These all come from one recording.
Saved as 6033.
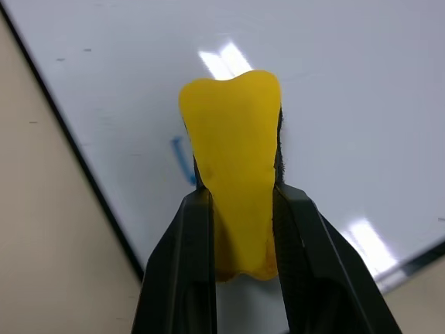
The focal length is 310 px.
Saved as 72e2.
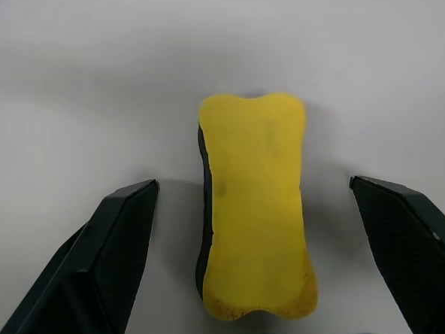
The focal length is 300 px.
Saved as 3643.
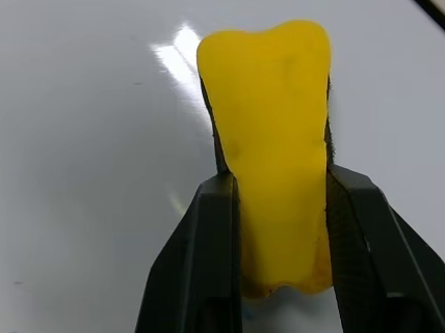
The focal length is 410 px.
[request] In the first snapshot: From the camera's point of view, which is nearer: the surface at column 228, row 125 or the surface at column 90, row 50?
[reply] Closer: the surface at column 228, row 125
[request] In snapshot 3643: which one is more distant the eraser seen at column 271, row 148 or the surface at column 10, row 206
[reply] I'd go with the surface at column 10, row 206.
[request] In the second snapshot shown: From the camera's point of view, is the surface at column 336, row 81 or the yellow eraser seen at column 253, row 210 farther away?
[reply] The farther one is the surface at column 336, row 81.
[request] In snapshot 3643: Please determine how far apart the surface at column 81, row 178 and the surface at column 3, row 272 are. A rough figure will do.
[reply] Best guess: 4 cm.
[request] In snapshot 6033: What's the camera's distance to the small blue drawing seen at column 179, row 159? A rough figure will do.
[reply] About 13 cm from the camera.
